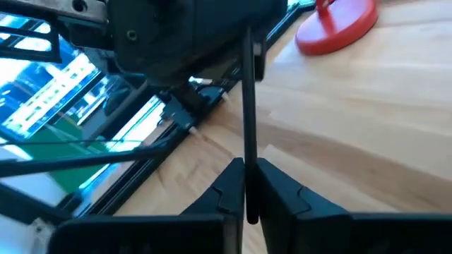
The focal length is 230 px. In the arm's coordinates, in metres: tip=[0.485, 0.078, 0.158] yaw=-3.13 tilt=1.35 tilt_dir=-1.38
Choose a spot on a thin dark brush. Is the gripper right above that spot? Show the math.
Thin dark brush: pixel (247, 106)
Going straight down, the gripper lands: below the image
Offset right in the image ≈ 0.015 m
Offset up in the image ≈ 0.009 m
Image right, in the arm's axes = (cos(yaw), sin(yaw)) = (cos(-3.13), sin(-3.13)) = (-1.000, -0.012)
Image up, in the arm's axes = (-sin(yaw), cos(yaw)) = (0.012, -1.000)
Move = offset right × image right + offset up × image up = 0.015 × (-1.000, -0.012) + 0.009 × (0.012, -1.000) = (-0.015, -0.009) m
Goal = tip + move = (0.485, 0.078) + (-0.015, -0.009) = (0.470, 0.069) m
Length of the move = √((-0.015)² + (-0.009)²) = 0.017 m
Lined up (within 0.02 m)? 0.017 < 0.02, so yes
